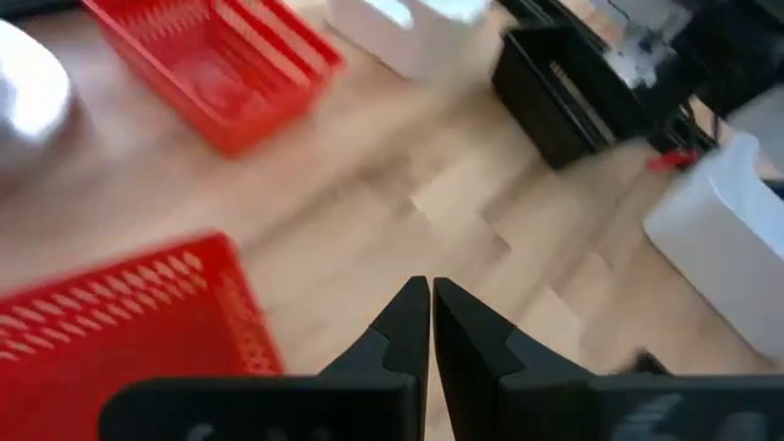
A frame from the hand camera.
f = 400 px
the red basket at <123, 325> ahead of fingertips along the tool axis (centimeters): 9.1
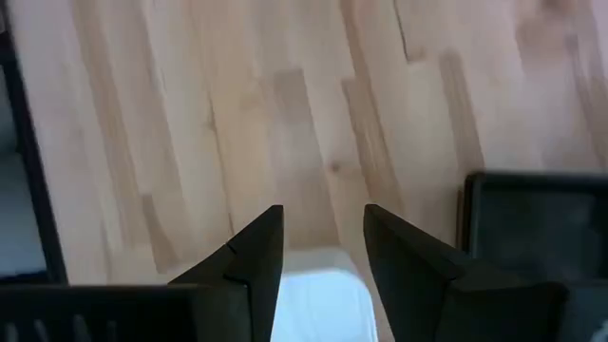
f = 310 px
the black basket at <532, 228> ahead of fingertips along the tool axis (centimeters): 12.3
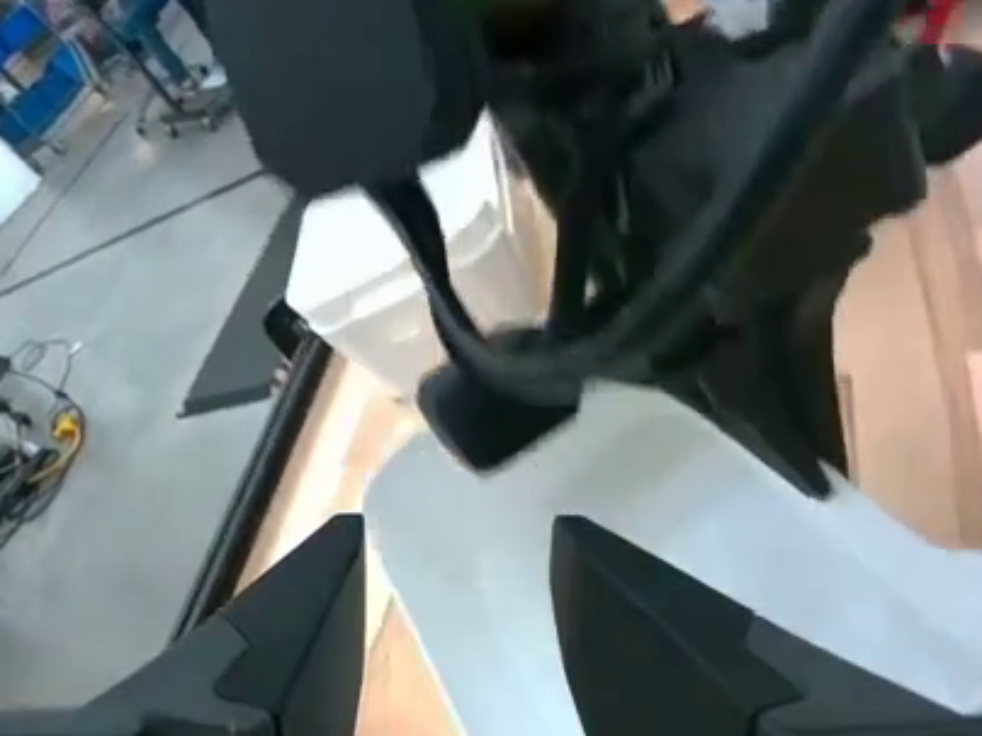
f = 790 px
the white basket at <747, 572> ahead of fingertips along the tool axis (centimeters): 18.0
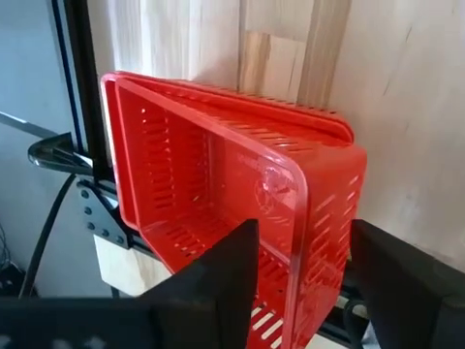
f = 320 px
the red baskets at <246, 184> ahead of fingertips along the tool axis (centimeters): 13.3
